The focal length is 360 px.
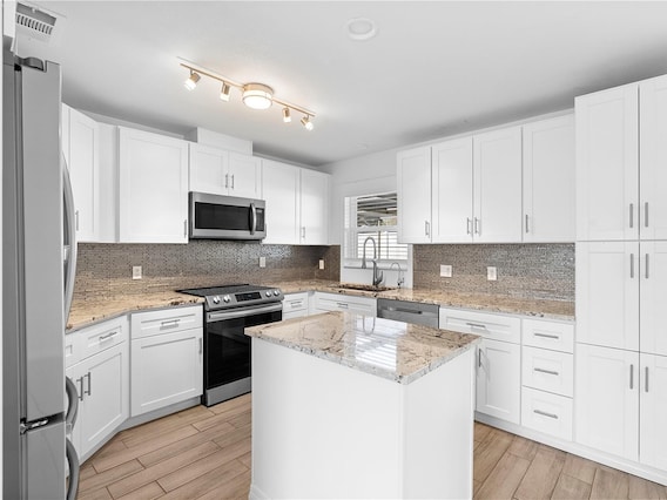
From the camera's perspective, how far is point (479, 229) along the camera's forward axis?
310cm

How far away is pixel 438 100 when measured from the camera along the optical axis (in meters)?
2.76

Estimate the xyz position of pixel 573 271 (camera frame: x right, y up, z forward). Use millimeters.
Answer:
(1969, -179, 2868)

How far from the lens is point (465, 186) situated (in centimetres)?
317

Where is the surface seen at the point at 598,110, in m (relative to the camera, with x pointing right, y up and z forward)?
(1.70, 0.89, 2.24)

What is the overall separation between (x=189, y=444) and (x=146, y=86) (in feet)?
8.30

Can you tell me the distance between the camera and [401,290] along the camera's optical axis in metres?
3.71

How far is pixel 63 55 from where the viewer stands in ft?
7.15

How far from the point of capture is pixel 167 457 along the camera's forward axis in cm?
241

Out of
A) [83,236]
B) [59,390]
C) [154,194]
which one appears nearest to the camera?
[59,390]

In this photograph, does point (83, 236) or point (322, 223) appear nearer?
point (83, 236)

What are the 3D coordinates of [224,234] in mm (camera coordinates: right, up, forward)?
(-1059, 155, 3573)

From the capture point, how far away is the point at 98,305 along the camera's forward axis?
9.32ft

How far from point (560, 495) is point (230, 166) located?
142 inches

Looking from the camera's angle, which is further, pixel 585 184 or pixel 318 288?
pixel 318 288

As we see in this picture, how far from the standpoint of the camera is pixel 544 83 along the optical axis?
2433 mm

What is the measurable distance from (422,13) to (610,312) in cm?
206

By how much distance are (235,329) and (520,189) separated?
8.96 ft

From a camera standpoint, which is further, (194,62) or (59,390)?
(194,62)

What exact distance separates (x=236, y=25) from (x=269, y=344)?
5.41 feet

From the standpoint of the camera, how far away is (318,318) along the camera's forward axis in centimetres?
219

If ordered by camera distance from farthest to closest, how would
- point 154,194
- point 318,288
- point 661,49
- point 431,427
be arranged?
1. point 318,288
2. point 154,194
3. point 661,49
4. point 431,427

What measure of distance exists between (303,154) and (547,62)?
281 centimetres
